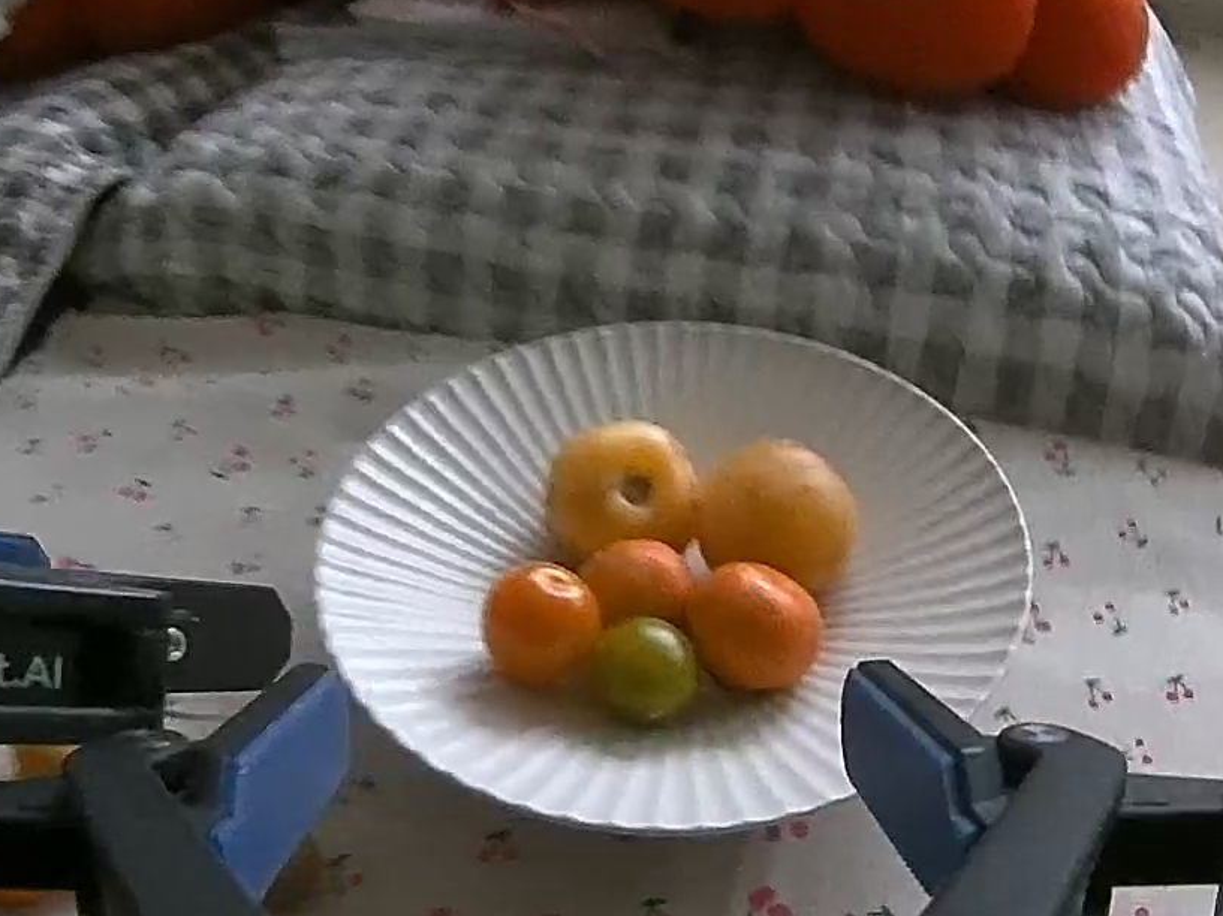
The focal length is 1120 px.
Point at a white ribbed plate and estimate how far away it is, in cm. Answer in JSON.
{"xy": [439, 505], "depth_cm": 36.5}
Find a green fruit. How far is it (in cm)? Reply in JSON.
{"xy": [647, 674], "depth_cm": 29.4}
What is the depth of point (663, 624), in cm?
30.5
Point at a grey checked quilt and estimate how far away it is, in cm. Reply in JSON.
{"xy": [1038, 268], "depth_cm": 42.2}
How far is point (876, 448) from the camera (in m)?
0.373
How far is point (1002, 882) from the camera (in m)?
0.070
